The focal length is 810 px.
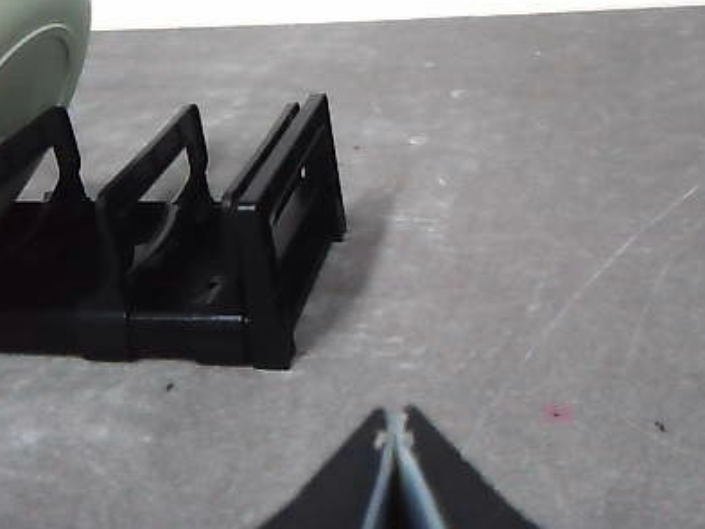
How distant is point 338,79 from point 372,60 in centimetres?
4.6

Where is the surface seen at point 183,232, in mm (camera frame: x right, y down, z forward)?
(-87, -17, 425)

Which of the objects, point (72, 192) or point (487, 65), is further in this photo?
point (487, 65)

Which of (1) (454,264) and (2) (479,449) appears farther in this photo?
(1) (454,264)

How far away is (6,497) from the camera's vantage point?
301mm

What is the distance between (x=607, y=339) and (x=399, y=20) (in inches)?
20.00

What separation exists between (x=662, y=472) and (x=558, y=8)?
564 millimetres

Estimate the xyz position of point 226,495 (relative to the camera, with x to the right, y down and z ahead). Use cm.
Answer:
(-4.4, 8.2, 28.8)

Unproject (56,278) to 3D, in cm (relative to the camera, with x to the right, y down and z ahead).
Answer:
(-14.1, 0.7, 39.7)

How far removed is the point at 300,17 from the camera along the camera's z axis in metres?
0.794

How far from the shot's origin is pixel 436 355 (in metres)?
0.339

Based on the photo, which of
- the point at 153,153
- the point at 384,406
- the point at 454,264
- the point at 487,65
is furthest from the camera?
the point at 487,65

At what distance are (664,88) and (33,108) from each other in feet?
1.318

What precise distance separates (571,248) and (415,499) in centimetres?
31.3

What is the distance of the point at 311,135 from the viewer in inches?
15.02

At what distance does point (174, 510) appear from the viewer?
0.286m

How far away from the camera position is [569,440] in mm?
289

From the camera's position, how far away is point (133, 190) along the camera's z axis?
1.152 ft

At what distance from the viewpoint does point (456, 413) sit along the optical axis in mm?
309

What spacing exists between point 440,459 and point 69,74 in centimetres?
36.6

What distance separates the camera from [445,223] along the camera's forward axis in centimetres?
43.3

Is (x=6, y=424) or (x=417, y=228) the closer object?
(x=6, y=424)

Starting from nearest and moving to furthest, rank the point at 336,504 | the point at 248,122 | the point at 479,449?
1. the point at 336,504
2. the point at 479,449
3. the point at 248,122
